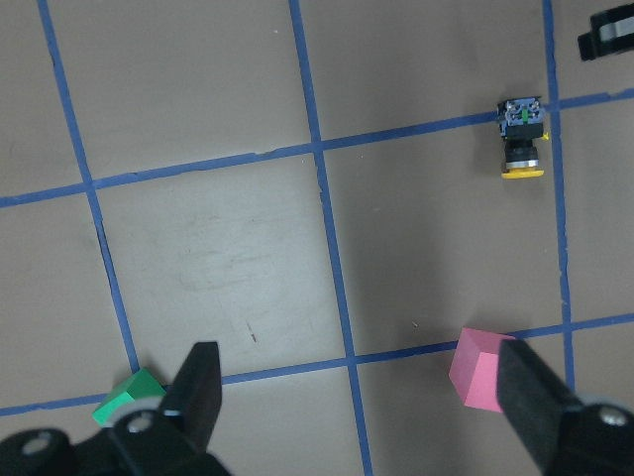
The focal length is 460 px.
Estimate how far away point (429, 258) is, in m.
0.487
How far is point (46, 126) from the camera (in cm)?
45.8
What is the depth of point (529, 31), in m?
0.441
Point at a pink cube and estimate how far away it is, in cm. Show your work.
Location: (474, 366)
Edges: (472, 407), (487, 332)
Size in the image = √((487 − 472)² + (407 − 332)²) = 76 px
True size ≈ 8.0 cm
Distance from the camera = focal length × true size ÷ size in the image = 460 × 8.0 ÷ 76 = 48.4 cm
